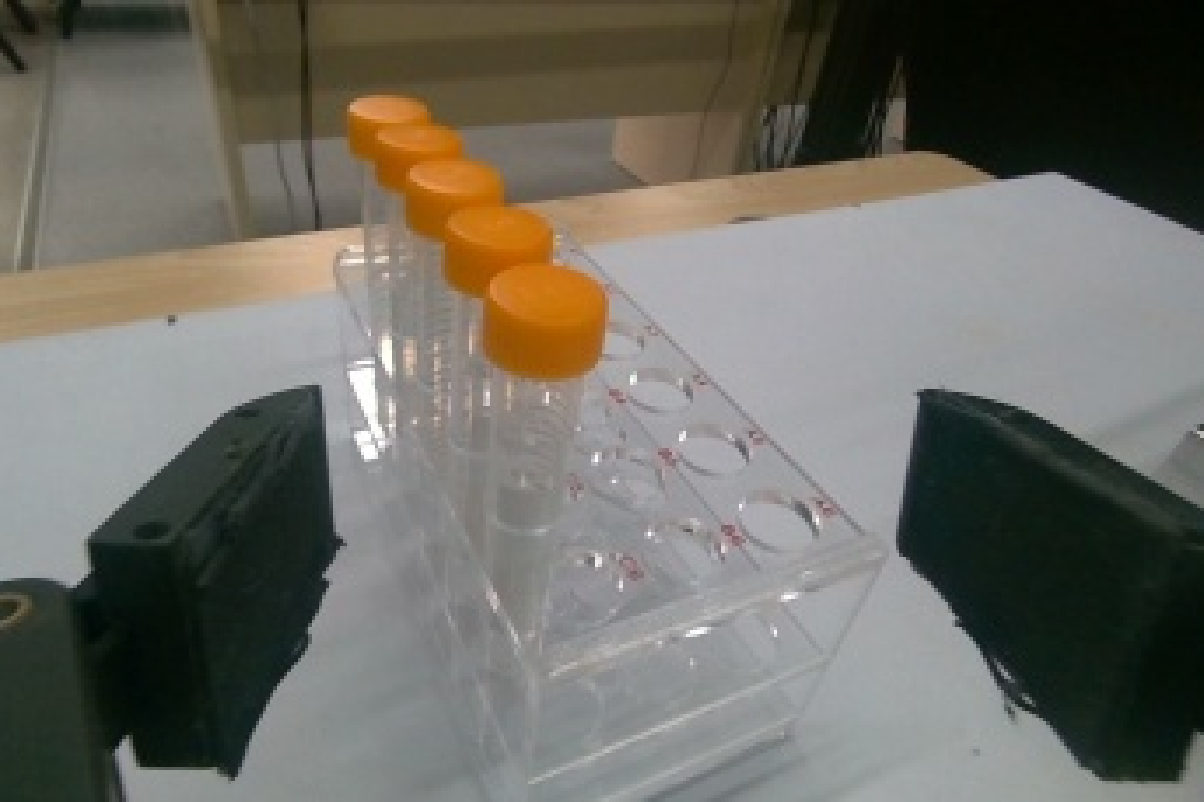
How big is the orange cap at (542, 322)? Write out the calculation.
True span ≈ 2.0 cm
Opposite edges: (484, 322), (603, 322)
Span in pixels = 603 − 484 = 119 px
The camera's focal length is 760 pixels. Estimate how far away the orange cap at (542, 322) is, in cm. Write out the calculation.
Depth = focal length × true span ÷ span in pixels = 760 × 2.0 ÷ 119 = 12.8 cm
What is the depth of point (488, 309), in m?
0.13
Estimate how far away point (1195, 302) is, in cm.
40.9
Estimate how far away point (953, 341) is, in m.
0.36
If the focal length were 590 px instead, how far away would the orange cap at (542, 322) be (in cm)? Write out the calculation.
Depth = focal length × true span ÷ span in pixels = 590 × 2.0 ÷ 119 = 9.9 cm
